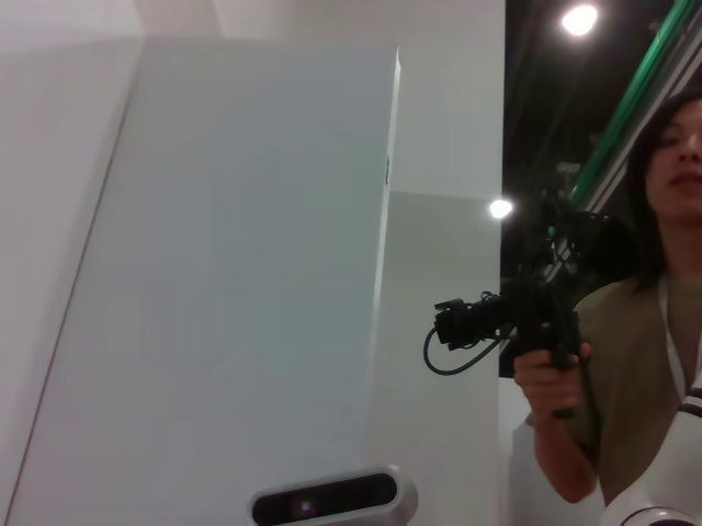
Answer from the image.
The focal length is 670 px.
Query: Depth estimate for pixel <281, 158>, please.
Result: Roughly 0.914 meters.
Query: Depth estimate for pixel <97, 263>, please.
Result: Roughly 0.855 meters.
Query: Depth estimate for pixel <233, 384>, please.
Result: Roughly 0.795 meters.
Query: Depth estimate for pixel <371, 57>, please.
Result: Roughly 0.974 meters.
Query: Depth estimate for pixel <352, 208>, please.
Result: Roughly 0.882 meters.
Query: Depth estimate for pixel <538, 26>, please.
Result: Roughly 3.747 meters.
